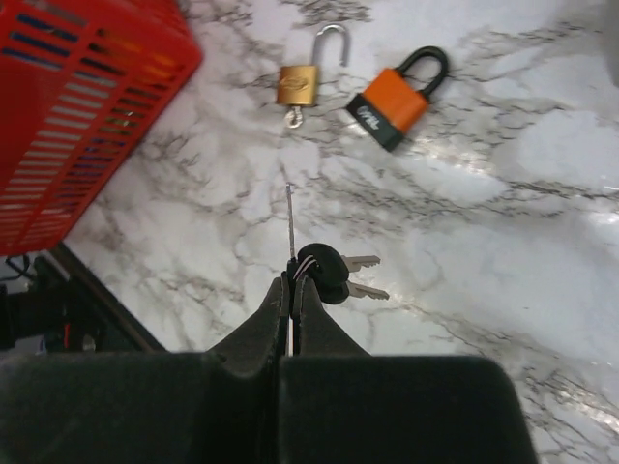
The spot at (286,57) lies at roughly 32.9 centimeters from the camera.
Of the spot at (63,127) and the spot at (346,313), the lower depth value goes to the spot at (346,313).
The depth of the spot at (542,335) is 23.2 centimeters.
Between the spot at (508,53) and the spot at (143,30), the one that comes first in depth is the spot at (508,53).
Looking through the camera, the spot at (393,267) is about 28.3 centimeters away.
From the spot at (143,30) to the spot at (286,57) it is 12.0 centimeters.
The straight-line distance between the spot at (542,335) and the spot at (508,53) is 17.9 centimeters.
